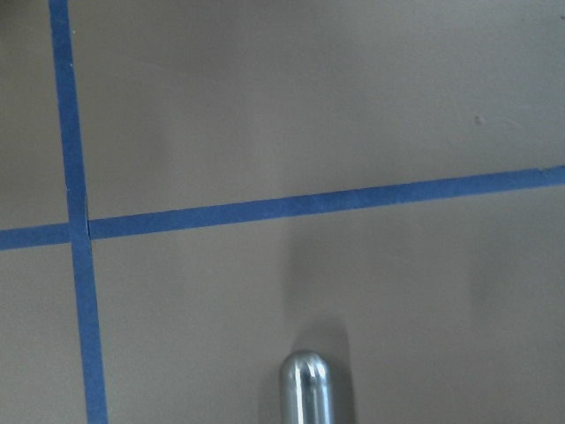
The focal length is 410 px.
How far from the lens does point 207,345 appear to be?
0.657 feet

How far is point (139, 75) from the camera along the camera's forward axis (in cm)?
20.7

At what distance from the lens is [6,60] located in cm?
20.6

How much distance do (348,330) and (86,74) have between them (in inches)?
7.21

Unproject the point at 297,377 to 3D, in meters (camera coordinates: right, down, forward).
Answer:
(0.006, 0.072, 0.182)

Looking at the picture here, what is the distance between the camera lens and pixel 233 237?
0.203 metres

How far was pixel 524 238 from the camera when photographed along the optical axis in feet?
0.674

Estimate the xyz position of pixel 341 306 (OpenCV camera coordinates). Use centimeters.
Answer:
(2.9, 4.6, 20.2)

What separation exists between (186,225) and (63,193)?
6.3 centimetres

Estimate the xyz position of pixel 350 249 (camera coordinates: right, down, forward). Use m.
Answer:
(0.033, 0.017, 0.204)

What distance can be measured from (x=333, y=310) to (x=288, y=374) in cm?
3.8

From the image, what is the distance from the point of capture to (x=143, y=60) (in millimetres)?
207

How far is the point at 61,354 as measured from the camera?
0.199m

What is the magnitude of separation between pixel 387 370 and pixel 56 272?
17.0 centimetres

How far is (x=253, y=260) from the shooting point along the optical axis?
0.203 m

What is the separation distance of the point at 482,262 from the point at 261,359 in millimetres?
119

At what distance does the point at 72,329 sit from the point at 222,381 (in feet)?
0.254

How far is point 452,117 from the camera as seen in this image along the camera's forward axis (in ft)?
0.684
